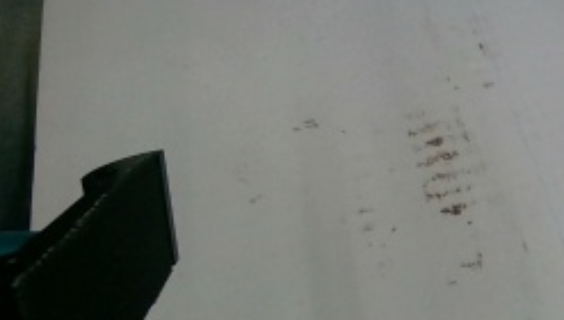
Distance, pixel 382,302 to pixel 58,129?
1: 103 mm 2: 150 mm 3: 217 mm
3: 217 mm

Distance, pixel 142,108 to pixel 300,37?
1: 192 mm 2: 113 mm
2: 113 mm

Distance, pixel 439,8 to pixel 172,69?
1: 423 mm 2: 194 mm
2: 194 mm

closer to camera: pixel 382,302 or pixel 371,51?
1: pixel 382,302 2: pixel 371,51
1: pixel 382,302

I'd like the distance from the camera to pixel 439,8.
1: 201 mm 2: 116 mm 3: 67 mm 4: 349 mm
4: 349 mm

